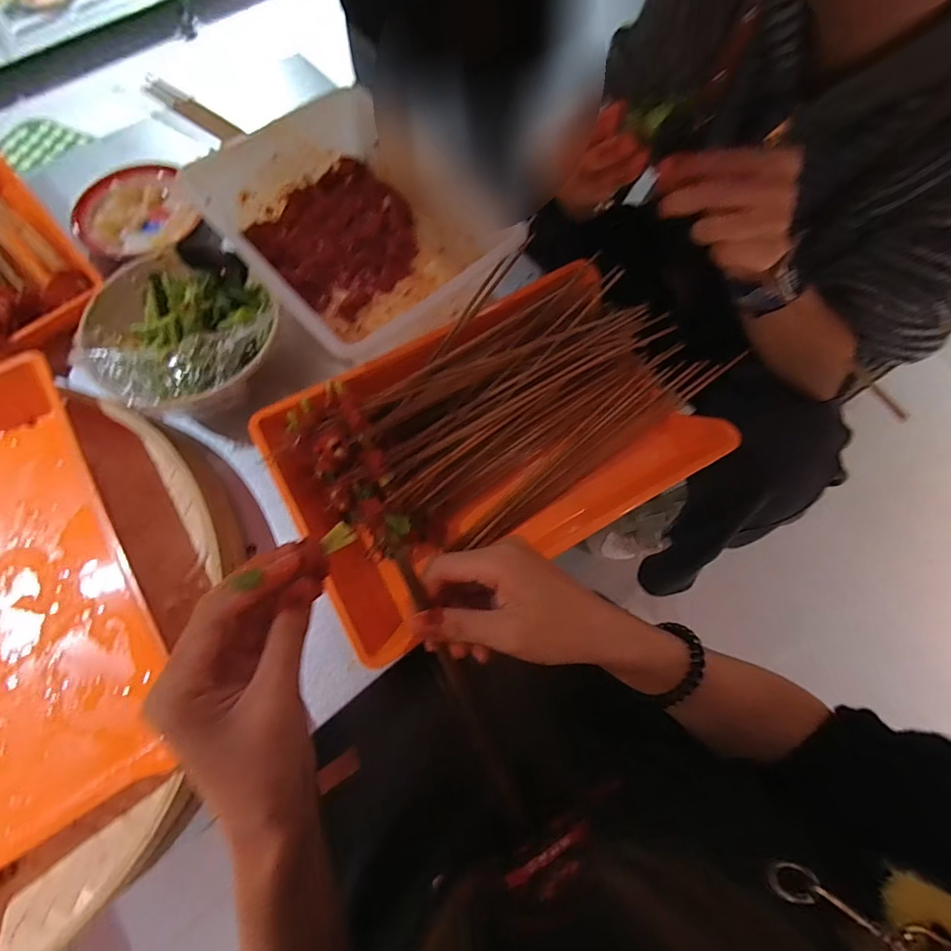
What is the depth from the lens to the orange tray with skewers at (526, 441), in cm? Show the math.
Edges: (328, 556), (718, 367)
Real span across the line of sight ≈ 40.6 cm
Apparent span = sqrt((718 - 328)^2 + (556 - 367)^2) = 433 px
Focal length ≈ 460 px
Depth = focal length * real span / apparent span = 460 * 40.6 / 433 = 43.1 cm
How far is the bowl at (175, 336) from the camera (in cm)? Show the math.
Edges: (75, 336), (276, 336)
Real span across the line of sight ≈ 20.7 cm
Apparent span = 276 - 75 = 201 px
Depth = focal length * real span / apparent span = 460 * 20.7 / 201 = 47.4 cm
